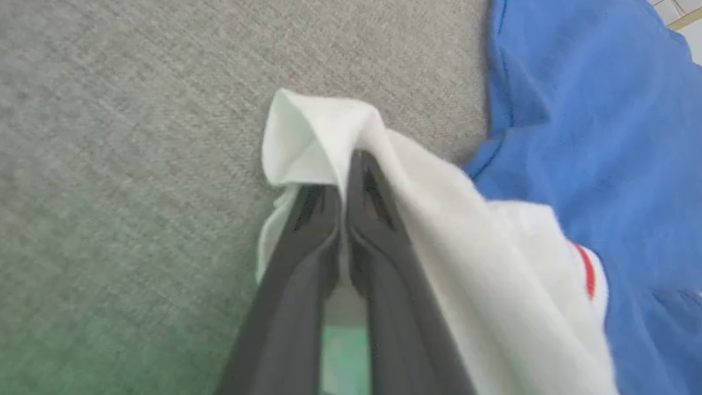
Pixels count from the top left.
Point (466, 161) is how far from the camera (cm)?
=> 13.5
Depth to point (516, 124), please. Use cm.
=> 14.5
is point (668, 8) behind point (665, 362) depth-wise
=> yes
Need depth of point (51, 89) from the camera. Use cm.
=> 7.9
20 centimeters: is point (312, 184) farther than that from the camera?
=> no
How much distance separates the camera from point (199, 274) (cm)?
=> 8.8
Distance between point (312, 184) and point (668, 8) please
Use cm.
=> 92.9
